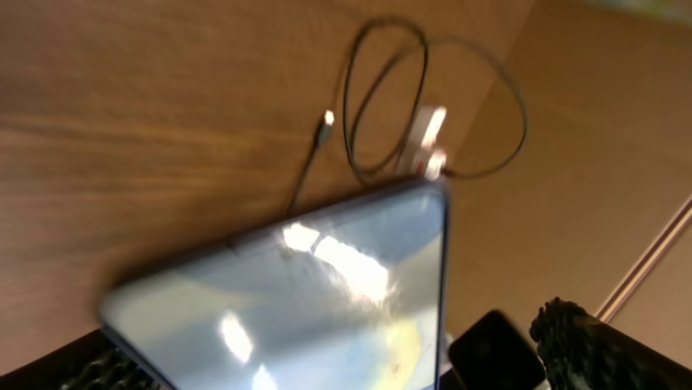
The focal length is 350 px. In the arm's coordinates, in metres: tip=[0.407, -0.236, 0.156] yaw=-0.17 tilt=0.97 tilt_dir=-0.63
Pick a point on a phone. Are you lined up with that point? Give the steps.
Phone: at (495, 363)
Spot straight below the gripper: (66, 103)
Offset right in the image ≈ 0.065 m
Offset up in the image ≈ -0.100 m
Image right, in the arm's axes = (cos(yaw), sin(yaw)) = (cos(-0.17), sin(-0.17)) = (0.986, -0.169)
Image up, in the arm's axes = (-sin(yaw), cos(yaw)) = (0.169, 0.986)
Move = offset right × image right + offset up × image up = 0.065 × (0.986, -0.169) + (-0.100) × (0.169, 0.986) = (0.047, -0.110) m
New position = tip + move = (0.407, -0.236) + (0.047, -0.110) = (0.454, -0.346) m
Length of the move = √(0.047² + (-0.110)²) = 0.120 m
Lined up (within 0.02 m)? 0.120 ≥ 0.02, so no
